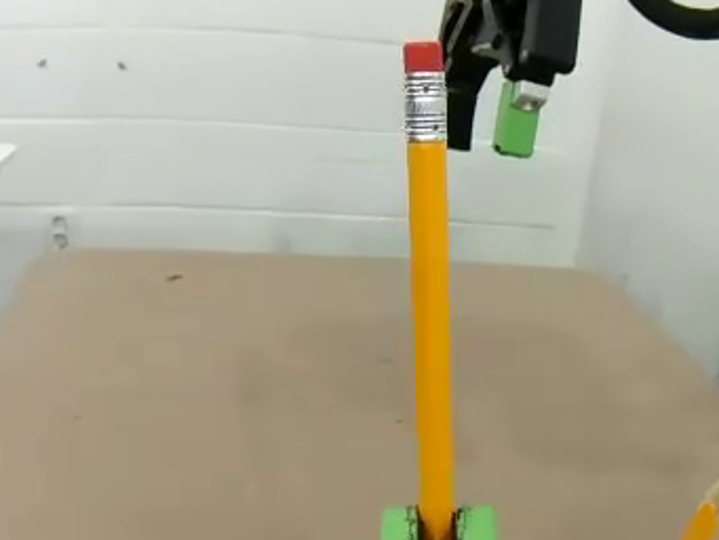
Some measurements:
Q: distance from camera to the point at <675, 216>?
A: around 1.800 m
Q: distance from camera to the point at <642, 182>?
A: around 1.749 m
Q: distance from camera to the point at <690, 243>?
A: around 1.834 m
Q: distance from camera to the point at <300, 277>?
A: around 0.701 m
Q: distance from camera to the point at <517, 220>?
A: around 1.751 m
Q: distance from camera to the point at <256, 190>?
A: around 1.705 m
